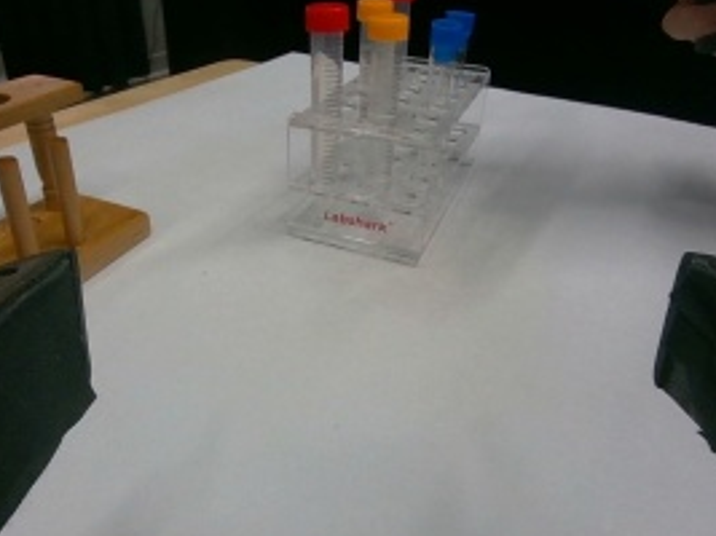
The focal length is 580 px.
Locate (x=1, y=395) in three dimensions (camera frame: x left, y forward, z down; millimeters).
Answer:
(41, 65, 15)

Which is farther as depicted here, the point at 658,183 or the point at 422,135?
the point at 658,183

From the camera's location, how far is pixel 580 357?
0.878ft

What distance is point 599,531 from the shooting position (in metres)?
0.20

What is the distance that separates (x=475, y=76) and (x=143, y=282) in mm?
259

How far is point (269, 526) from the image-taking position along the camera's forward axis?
0.612 ft

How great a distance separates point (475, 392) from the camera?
245 mm

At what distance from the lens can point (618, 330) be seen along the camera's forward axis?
0.29m

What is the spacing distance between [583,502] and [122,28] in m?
2.67

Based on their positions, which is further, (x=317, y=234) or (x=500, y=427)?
(x=317, y=234)

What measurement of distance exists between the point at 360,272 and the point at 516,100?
360 millimetres

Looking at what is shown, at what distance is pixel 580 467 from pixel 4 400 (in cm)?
20.2

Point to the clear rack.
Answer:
(387, 180)

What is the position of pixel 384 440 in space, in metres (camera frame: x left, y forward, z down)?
(-0.010, 0.220, 0.064)

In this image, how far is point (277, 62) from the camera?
67.3 cm

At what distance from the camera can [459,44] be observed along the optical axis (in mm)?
313

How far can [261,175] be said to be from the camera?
16.16 inches
